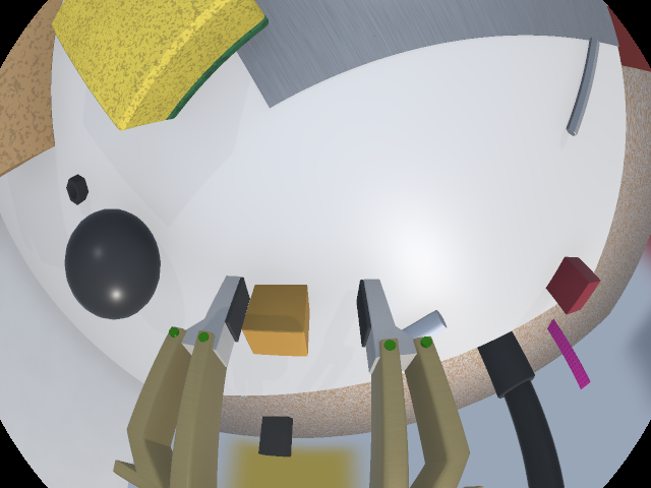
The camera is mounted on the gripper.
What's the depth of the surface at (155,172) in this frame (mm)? 87 millimeters from the camera.
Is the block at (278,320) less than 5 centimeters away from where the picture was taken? no
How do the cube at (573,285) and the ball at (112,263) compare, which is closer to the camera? The ball, I think.
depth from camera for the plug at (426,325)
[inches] That's 5.3 inches.
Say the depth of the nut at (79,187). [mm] The camera is 79 millimeters from the nut at (79,187).
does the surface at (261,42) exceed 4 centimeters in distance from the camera yes
